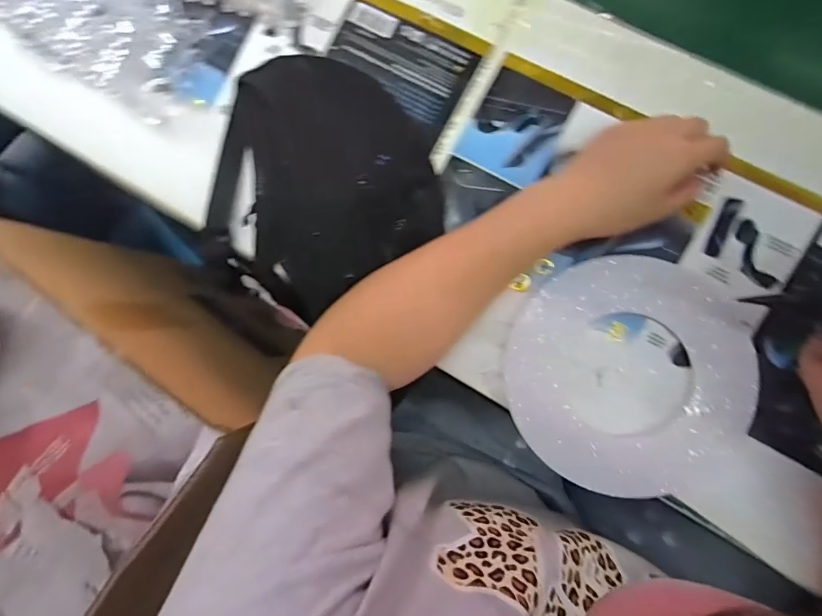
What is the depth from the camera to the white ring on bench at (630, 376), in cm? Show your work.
Opposite edges: (503, 376), (758, 376)
True size across the view ≈ 21.2 cm
Size in the image = 758 - 503 = 255 px
Focal length ≈ 450 px
Depth = focal length * true size / size in the image = 450 * 21.2 / 255 = 37.4 cm
